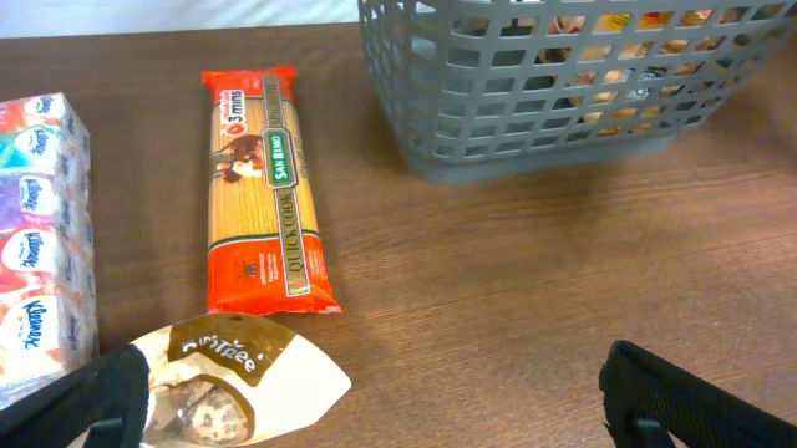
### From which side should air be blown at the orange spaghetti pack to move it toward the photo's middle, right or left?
left

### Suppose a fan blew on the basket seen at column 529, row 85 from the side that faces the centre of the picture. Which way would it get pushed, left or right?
right

